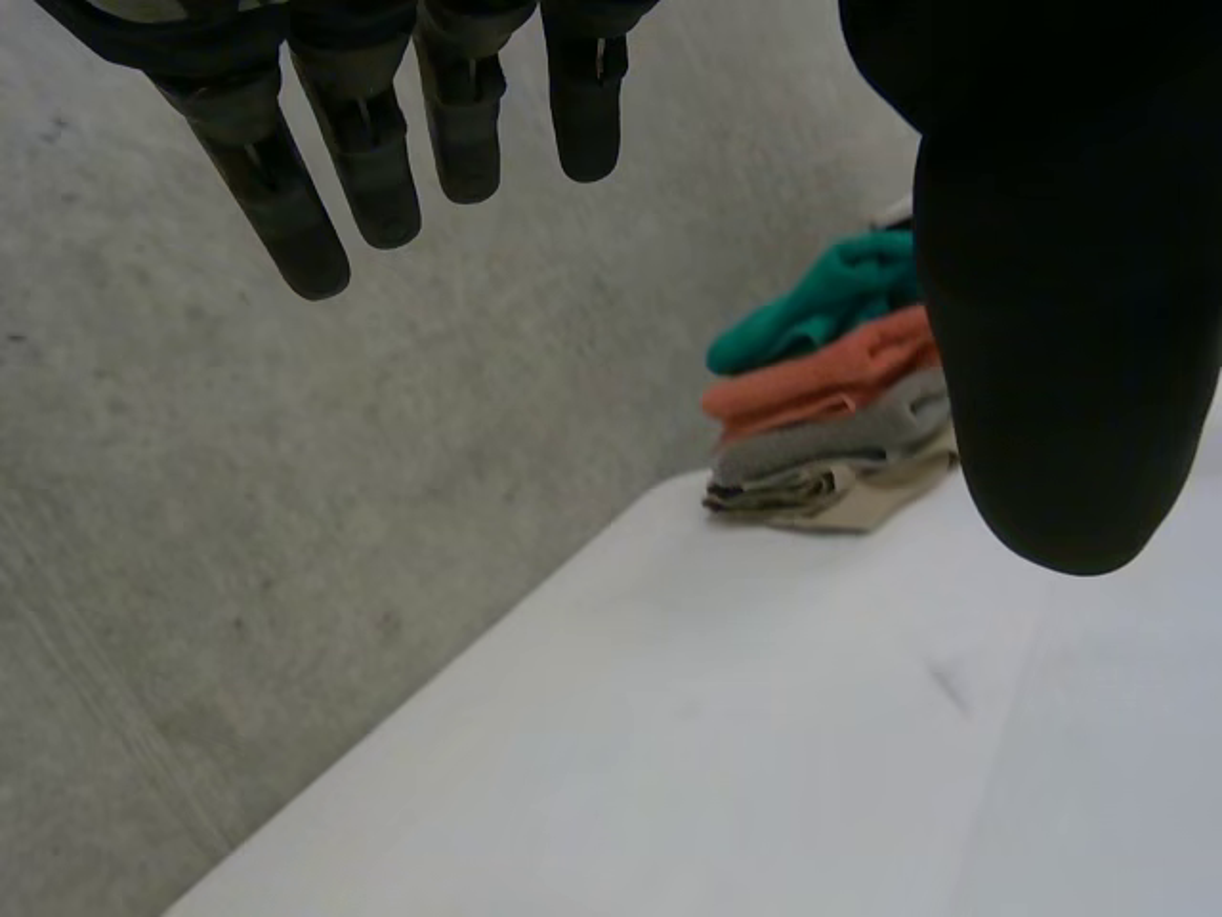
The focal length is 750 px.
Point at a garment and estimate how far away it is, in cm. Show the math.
Location: (837, 497)
Endpoints: (828, 465), (846, 530)
Size in pixels = √((846 - 828)² + (530 - 465)²) = 67 px
Actual size ≈ 5.4 cm
Distance from the camera = focal length · actual size / size in pixels = 750 · 5.4 / 67 = 60.4 cm
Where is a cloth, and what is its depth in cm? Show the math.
Location: (837, 381)
Endpoints: (811, 353), (835, 414)
Size in pixels = √((835 - 811)² + (414 - 353)²) = 66 px
Actual size ≈ 5.4 cm
Distance from the camera = focal length · actual size / size in pixels = 750 · 5.4 / 66 = 61.4 cm
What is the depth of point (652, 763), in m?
0.451
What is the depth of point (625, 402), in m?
1.014
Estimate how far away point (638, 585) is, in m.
0.718
